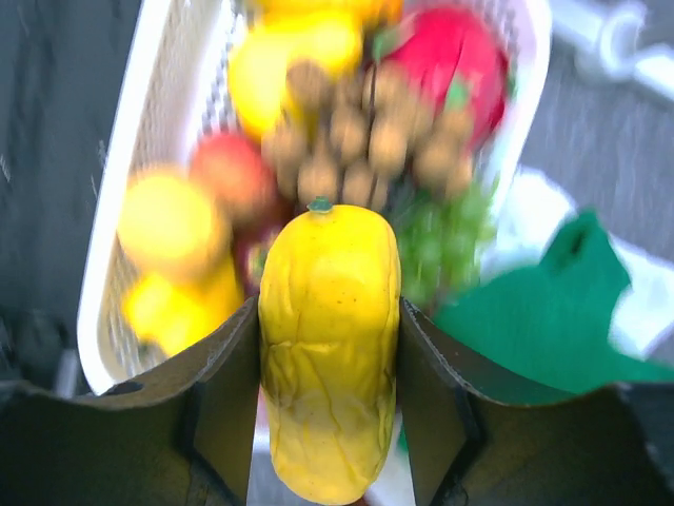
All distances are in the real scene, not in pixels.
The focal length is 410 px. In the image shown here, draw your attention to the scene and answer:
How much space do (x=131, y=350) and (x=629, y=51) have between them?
0.46m

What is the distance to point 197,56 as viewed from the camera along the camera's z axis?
276 millimetres

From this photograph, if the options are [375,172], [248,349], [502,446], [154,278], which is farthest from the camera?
[154,278]

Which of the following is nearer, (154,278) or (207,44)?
(154,278)

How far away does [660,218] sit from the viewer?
0.47 m

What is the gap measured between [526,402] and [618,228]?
486 mm

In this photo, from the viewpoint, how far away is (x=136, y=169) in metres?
0.23

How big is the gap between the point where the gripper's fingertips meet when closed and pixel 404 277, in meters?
0.12

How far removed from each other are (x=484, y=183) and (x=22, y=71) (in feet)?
1.03

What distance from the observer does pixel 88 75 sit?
271 millimetres

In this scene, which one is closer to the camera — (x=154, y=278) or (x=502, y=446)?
(x=502, y=446)

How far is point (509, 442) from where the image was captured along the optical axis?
51mm

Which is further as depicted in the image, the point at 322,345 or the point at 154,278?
the point at 154,278

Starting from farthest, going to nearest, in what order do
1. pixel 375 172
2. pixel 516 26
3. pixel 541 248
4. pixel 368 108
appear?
pixel 541 248 > pixel 516 26 > pixel 368 108 > pixel 375 172

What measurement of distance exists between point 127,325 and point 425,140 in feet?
0.72

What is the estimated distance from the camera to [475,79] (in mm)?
241

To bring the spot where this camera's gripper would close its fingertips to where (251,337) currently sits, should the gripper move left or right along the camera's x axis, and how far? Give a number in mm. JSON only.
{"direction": "left", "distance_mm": 22}

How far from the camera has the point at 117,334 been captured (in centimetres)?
25.8

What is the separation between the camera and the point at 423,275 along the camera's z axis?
0.853ft

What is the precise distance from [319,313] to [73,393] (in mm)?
310

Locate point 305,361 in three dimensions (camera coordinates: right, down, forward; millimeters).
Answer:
(-8, 31, 120)

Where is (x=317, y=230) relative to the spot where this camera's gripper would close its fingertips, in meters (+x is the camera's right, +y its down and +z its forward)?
(-0.003, -0.028, -0.022)

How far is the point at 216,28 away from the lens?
27.7cm

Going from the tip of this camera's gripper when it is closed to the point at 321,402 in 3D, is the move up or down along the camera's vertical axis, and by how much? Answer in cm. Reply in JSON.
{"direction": "down", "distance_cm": 2.4}

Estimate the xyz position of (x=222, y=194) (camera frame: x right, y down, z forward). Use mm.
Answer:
(-68, -36, 248)

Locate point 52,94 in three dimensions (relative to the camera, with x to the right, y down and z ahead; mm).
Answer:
(-185, -104, 266)

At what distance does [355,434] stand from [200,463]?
66mm
